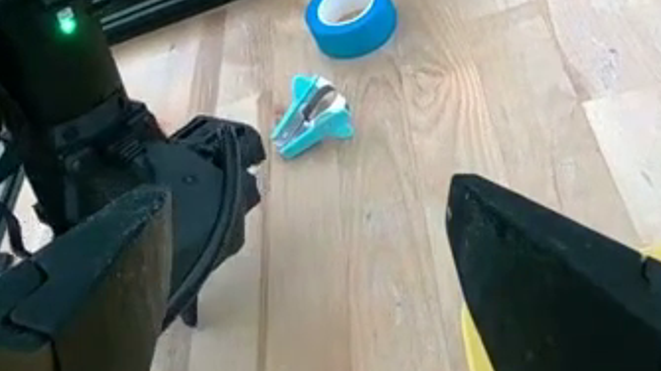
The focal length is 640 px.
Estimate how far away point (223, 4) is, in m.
0.577
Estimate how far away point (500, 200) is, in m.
0.093
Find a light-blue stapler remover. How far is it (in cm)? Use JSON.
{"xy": [308, 113], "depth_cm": 41.4}
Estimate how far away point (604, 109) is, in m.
0.337
